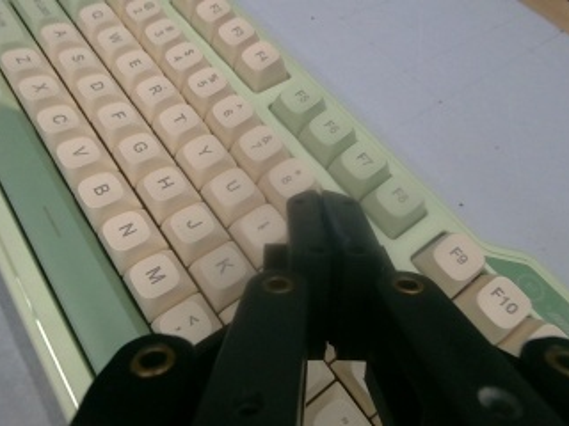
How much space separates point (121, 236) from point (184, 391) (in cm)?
8.2

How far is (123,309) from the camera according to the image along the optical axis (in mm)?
115

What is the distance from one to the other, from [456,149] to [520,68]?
0.334 feet

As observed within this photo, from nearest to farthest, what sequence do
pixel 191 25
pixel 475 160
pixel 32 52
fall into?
pixel 32 52
pixel 191 25
pixel 475 160

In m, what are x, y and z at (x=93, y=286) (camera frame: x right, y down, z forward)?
(-0.058, 0.022, 0.117)

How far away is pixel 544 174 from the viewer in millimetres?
208

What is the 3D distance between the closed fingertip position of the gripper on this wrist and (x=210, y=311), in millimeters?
41

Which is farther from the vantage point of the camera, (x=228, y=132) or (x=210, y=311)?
(x=228, y=132)

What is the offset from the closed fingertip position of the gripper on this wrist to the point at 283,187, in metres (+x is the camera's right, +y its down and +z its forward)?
(-0.010, -0.016, 0.026)

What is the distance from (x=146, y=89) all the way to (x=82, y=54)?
35mm

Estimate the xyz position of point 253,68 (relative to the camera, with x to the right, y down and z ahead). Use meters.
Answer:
(-0.013, -0.062, 0.165)

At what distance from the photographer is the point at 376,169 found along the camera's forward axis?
14.2 centimetres

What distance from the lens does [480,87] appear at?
0.787 ft

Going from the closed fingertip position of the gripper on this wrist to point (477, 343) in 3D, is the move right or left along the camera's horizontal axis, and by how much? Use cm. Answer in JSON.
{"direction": "right", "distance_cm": 2.0}

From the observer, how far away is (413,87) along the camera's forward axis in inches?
9.07

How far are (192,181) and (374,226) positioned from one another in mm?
69

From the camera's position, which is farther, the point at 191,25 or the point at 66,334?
the point at 191,25

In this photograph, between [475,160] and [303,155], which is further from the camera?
[475,160]

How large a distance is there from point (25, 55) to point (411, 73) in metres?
0.203

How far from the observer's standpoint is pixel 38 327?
117 mm

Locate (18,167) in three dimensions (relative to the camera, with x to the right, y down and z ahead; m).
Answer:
(-0.093, -0.016, 0.135)

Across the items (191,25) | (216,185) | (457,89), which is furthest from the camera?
(457,89)

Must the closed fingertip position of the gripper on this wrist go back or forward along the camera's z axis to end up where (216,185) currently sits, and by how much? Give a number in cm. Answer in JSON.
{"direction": "forward", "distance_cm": 2.6}

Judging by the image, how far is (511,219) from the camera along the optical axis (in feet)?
0.621

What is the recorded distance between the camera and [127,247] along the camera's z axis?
0.123 m

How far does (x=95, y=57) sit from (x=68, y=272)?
0.099 meters

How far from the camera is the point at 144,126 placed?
0.492ft
